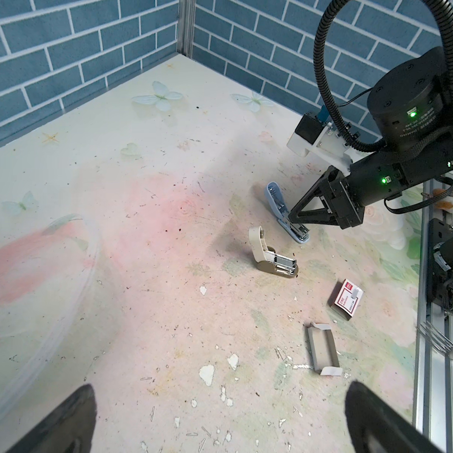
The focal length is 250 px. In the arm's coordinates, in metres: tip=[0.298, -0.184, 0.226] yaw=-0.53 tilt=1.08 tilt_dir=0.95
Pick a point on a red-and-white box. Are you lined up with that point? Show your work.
Red-and-white box: pixel (345, 304)
Where the gripper would land if lowered vertically: (180, 423)
Error right in the image ~ 0.228 m
Error up in the image ~ 0.135 m
Image right, in the arm's axes = (cos(yaw), sin(yaw)) = (cos(-0.53), sin(-0.53)) = (0.863, -0.506)
Image up, in the arm's axes = (-sin(yaw), cos(yaw)) = (0.506, 0.863)
Move = error right * image right + error up * image up = 0.228 * (0.863, -0.506) + 0.135 * (0.506, 0.863) = (0.265, 0.001) m
New position = tip + move = (0.298, -0.184) + (0.265, 0.001) = (0.563, -0.183) m
Length of the move = sqrt(0.265**2 + 0.001**2) = 0.265 m
Lined up (within 0.02 m)? 0.265 >= 0.02, so no
